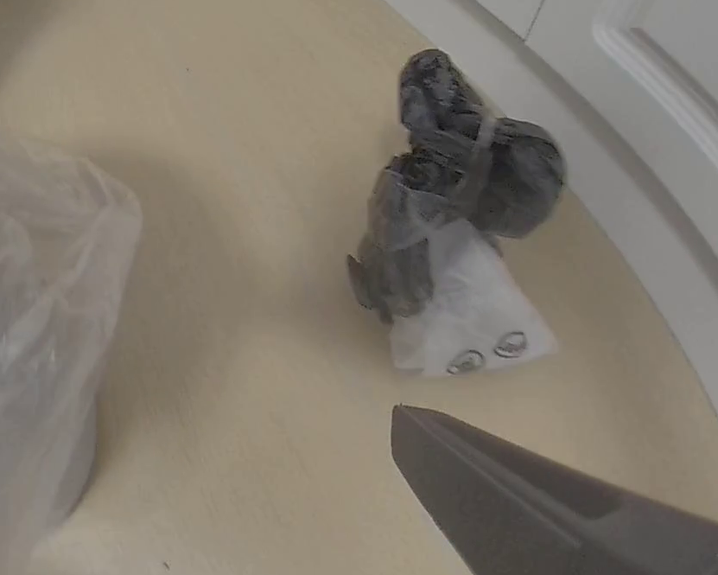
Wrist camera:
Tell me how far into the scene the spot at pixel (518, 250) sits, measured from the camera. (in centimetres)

38.7

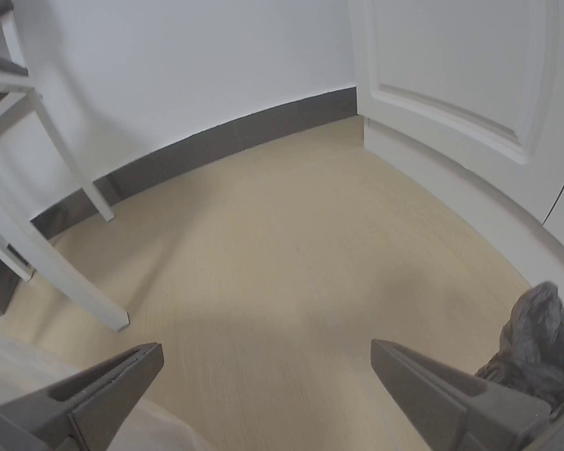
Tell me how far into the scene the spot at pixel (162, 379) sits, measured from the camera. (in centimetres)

22.0

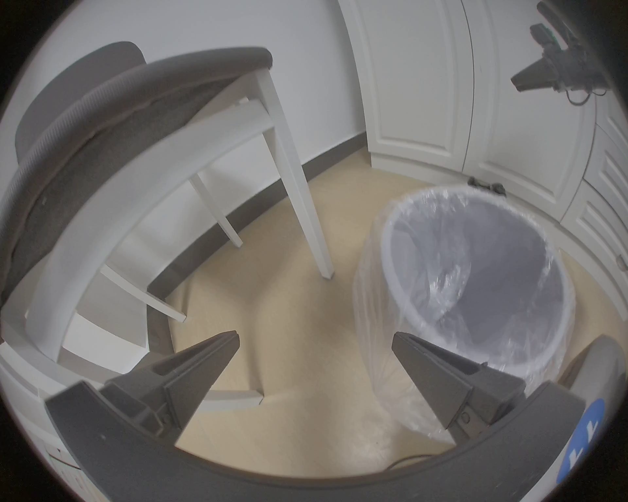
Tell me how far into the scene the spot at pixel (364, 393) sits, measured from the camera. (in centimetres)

24.3

